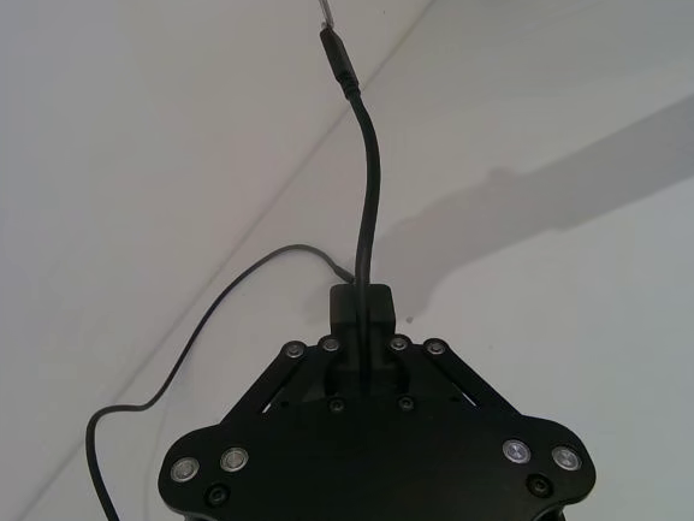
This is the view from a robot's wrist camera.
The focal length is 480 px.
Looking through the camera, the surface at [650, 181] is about 28.8 centimetres away.
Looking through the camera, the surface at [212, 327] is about 54.0 centimetres away.
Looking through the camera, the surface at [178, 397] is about 49.4 centimetres away.
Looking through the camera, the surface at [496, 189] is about 37.8 centimetres away.
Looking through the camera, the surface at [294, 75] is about 67.3 centimetres away.
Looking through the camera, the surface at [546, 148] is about 36.9 centimetres away.
